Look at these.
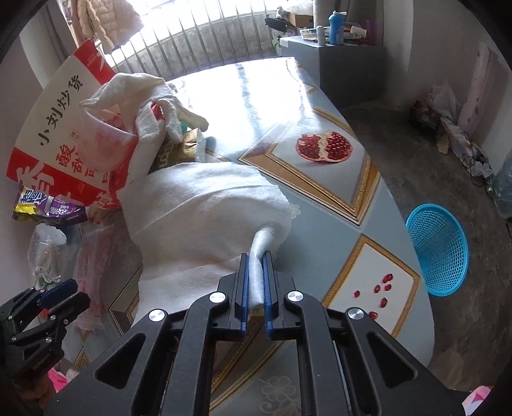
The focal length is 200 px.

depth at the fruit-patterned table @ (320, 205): 18 centimetres
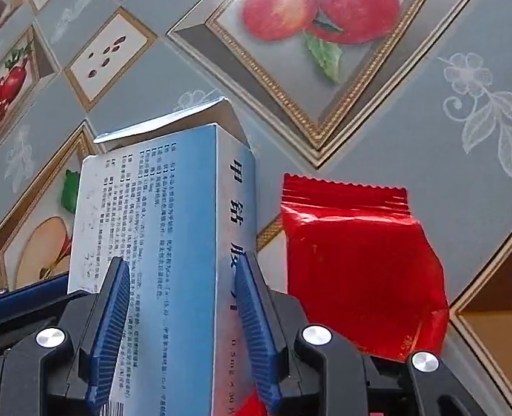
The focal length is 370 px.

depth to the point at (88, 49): 24 centimetres
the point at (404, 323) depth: 11 centimetres
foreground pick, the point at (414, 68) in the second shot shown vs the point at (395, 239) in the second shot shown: the point at (395, 239) in the second shot shown
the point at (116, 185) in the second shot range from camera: 14 centimetres
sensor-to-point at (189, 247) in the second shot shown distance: 12 centimetres
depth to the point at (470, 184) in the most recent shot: 12 centimetres
